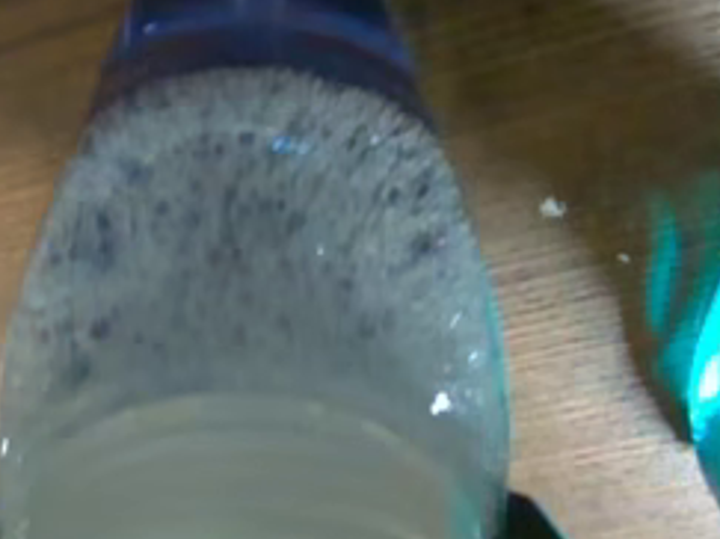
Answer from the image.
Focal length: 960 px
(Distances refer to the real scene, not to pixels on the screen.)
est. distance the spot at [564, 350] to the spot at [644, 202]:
4 cm.
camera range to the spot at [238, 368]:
8 cm.
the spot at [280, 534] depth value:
7 cm.
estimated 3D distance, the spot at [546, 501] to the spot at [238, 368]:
17 cm.
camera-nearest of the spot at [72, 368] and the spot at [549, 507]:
The spot at [72, 368].
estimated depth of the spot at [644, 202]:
19 cm.
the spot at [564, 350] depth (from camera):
21 cm.
